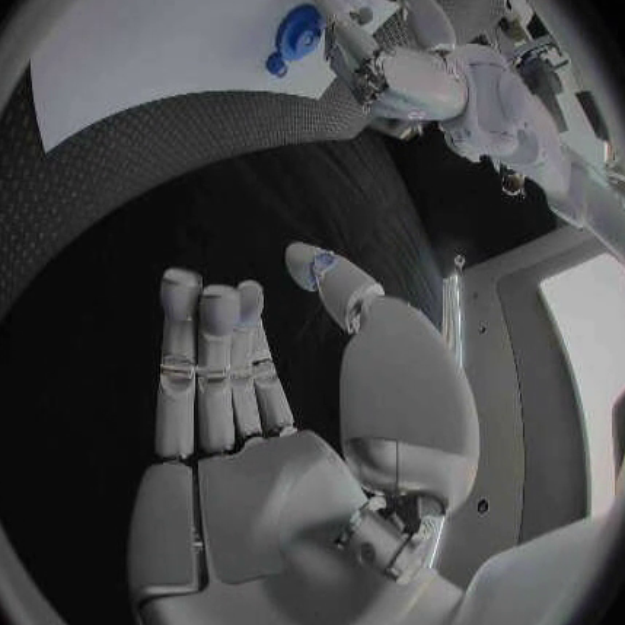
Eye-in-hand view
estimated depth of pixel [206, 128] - 183 millimetres
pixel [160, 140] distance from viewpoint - 142 millimetres
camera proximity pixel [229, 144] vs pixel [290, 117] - pixel [229, 144]
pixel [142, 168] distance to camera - 147 millimetres
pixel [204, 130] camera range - 183 millimetres
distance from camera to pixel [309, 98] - 275 millimetres
